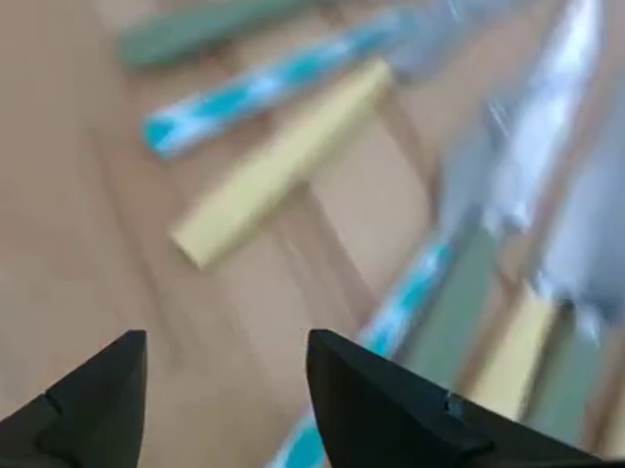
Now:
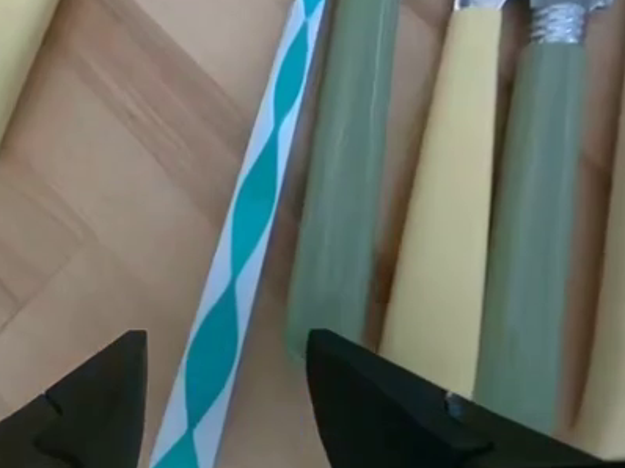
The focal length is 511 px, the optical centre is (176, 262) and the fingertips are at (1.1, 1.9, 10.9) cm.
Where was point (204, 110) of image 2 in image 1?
[347, 291]
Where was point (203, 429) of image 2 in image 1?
out of view
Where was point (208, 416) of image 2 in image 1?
out of view
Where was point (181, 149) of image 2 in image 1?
[325, 309]
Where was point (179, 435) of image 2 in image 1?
out of view
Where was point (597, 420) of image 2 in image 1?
out of view
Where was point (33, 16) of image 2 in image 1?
[267, 200]
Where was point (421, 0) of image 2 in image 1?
[503, 274]
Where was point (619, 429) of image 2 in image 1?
out of view
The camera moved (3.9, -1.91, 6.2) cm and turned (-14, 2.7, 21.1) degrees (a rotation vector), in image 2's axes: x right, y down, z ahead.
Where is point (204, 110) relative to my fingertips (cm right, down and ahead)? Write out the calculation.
In image 1: (347, 291)
Lens distortion: small
Corrected for the turn = (347, 291) rotated by (14, -2.7, -21.1) degrees = (302, 107)
Shift in x = 302 − 204 = 98 px
Pixels from centre = 302 − 176 = 126 px
Depth = (focal length × move right − pixels from centre × move ahead) / shift = (511 × 3.9 − 126 × 6.2) / 98 = (1992.9 − 781.2) / 98 = 1211.7 / 98 = 12.4 cm
Right of the camera = (x − centre x) × depth / focal length = (204 − 176) × 12.4 / 511 = 0.7 cm
Down from the camera = (y − centre y) × depth / focal length = (110 − 262) × 12.4 / 511 = -3.7 cm
Offset = (right, down, depth) − fingertips = (0.7, -3.7, 12.4) − (1.1, 1.9, 10.9) = (-0.4, -5.6, 1.5) cm
Between the fingers? no
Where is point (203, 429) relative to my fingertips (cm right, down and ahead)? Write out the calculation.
In image 1: out of view, so can't triangulate
Depth by eye ≈ 11.5 cm
Right of the camera = (x − centre x) × depth / focal length = (203 − 176) × 11.5 / 511 = 0.6 cm
Down from the camera = (y − centre y) × depth / focal length = (429 − 262) × 11.5 / 511 = 3.8 cm
Offset = (right, down, depth) − fingertips = (0.6, 3.8, 11.5) − (1.1, 1.9, 10.9) = (-0.5, 1.9, 0.6) cm
Between the fingers? no
